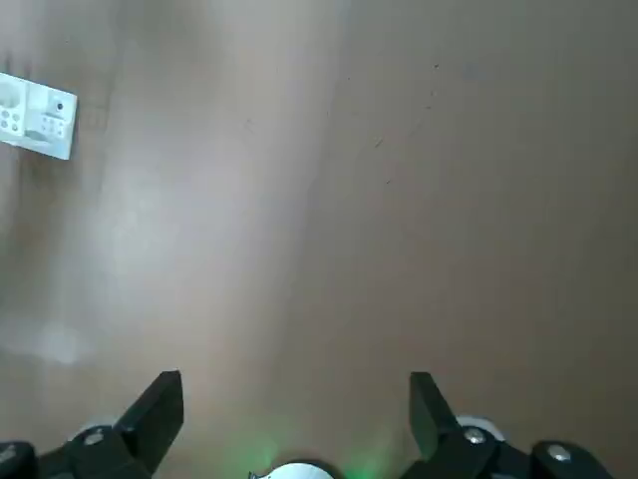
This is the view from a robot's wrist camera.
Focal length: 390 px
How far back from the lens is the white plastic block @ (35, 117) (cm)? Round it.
around 58cm
